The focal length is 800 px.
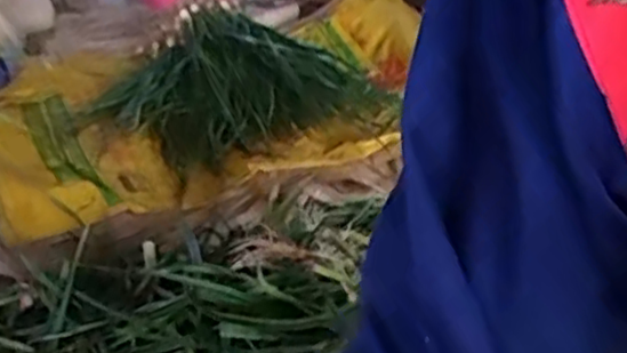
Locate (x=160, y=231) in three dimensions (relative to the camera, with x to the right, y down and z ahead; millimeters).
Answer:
(-208, 75, 1074)

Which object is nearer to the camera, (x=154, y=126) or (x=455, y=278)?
(x=455, y=278)

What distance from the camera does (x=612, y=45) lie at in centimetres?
22.4

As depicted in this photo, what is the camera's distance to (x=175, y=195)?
3.617ft

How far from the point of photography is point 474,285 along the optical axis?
307 mm

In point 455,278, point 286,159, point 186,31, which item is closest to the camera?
point 455,278

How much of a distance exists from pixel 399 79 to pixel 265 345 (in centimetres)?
92.8

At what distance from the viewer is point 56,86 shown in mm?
1383

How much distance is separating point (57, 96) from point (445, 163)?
115.2 cm

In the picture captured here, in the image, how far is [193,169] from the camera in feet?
3.818

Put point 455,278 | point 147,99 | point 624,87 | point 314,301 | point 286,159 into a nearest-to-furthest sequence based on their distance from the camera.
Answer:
point 624,87 → point 455,278 → point 314,301 → point 286,159 → point 147,99

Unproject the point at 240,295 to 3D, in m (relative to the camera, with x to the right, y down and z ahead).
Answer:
(-0.064, 0.104, 0.695)

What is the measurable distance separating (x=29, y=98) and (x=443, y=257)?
1.116 m

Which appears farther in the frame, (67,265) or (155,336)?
(67,265)

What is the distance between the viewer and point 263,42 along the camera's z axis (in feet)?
4.546

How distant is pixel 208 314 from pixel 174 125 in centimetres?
63.1

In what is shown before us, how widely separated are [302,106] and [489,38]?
104.8cm

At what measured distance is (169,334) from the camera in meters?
0.683

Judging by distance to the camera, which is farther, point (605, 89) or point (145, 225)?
point (145, 225)

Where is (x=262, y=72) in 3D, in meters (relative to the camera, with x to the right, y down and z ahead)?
(-0.088, -0.175, 1.351)

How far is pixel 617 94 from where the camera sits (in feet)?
0.762

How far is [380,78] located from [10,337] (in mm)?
946

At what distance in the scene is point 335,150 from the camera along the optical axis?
1.236 metres
